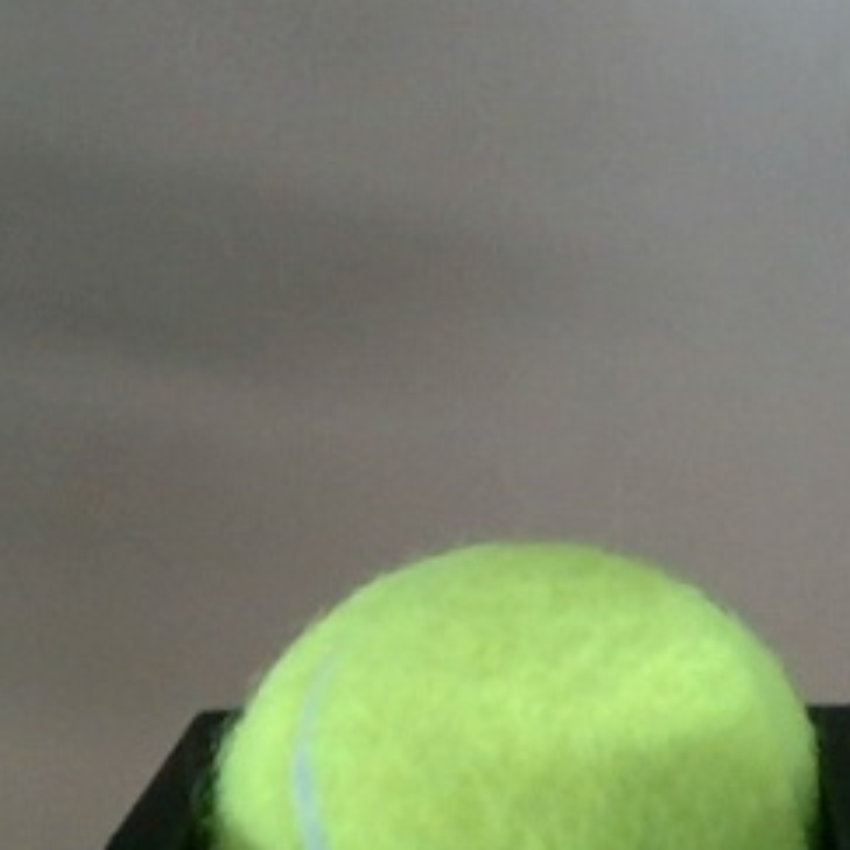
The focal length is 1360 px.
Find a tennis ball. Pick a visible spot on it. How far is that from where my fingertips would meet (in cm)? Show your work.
Where the fingertips would meet: pixel (530, 760), depth ~ 16.4 cm
Tennis ball: pixel (515, 795), depth ~ 12.1 cm
Forward = object depth - fingertip depth = 12.1 - 16.4 = -4.3 cm
Right of the fingertips ~ 0.1 cm
Down from the fingertips ~ -1.2 cm
Distance = sqrt(forward**2 + right**2 + down**2) = sqrt((-4.3)**2 + 0.1**2 + (-1.2)**2) = 4.5 cm
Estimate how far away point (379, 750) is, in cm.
12.4
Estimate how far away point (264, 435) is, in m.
0.496
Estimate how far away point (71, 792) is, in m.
0.532
